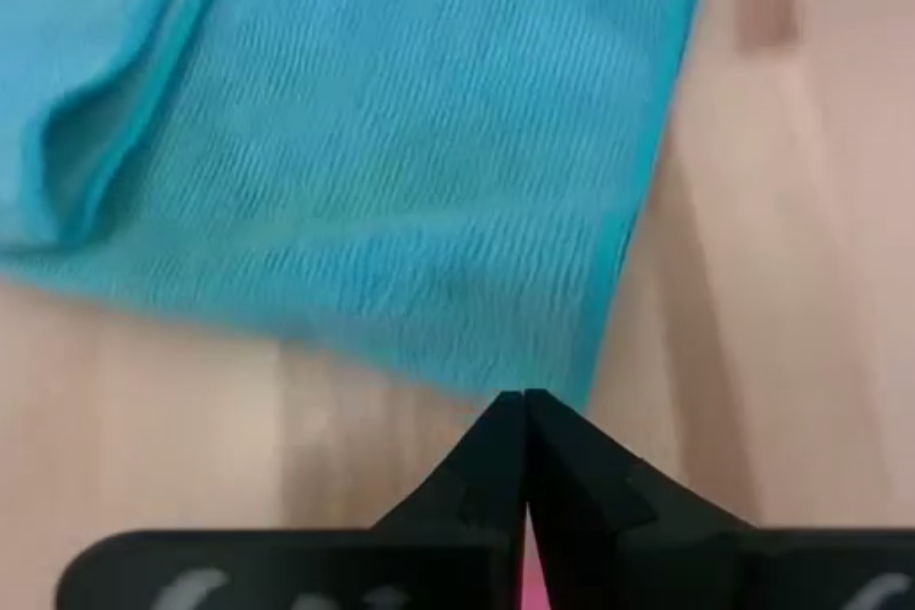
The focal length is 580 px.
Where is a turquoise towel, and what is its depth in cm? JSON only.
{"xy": [373, 201], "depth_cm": 13.9}
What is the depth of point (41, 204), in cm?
13.8
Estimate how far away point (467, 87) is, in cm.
14.4
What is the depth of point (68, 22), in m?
0.15
